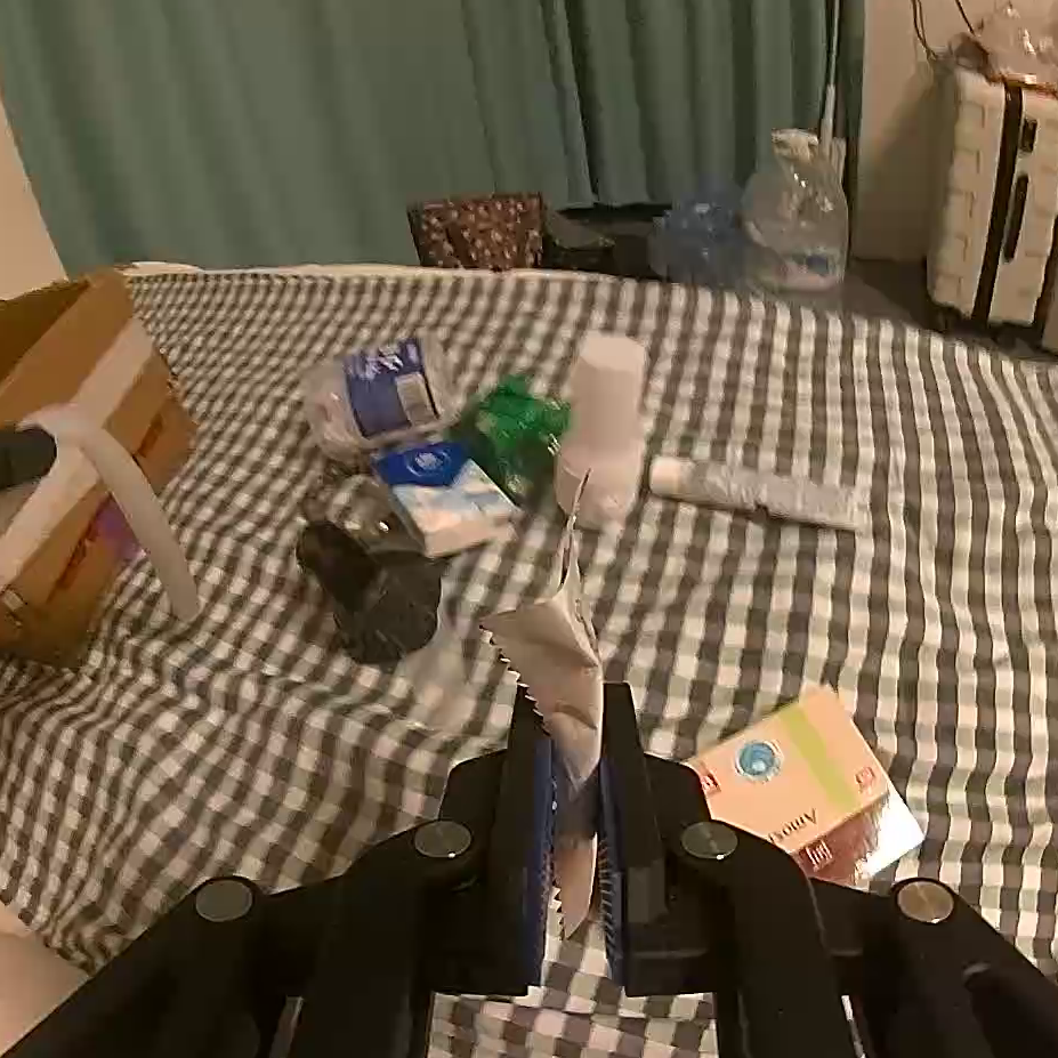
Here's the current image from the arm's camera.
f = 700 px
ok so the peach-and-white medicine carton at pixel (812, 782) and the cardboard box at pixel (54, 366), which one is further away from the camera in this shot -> the cardboard box
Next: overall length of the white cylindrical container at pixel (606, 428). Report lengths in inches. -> about 3.9in
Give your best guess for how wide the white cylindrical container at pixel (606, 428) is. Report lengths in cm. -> about 3.7cm
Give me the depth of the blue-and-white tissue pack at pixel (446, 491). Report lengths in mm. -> about 361mm
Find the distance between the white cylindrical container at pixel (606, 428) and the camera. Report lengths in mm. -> about 326mm
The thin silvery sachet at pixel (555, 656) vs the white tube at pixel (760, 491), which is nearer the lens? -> the thin silvery sachet
